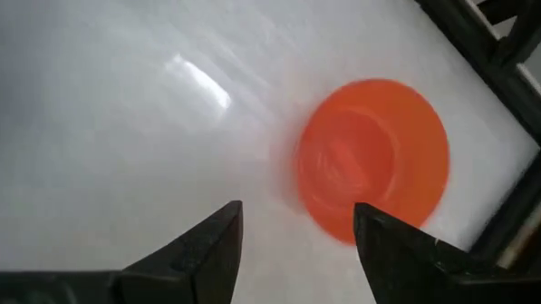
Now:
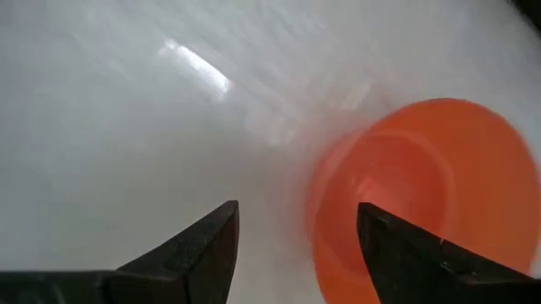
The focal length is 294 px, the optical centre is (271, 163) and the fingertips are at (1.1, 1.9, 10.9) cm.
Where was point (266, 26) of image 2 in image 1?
[257, 38]
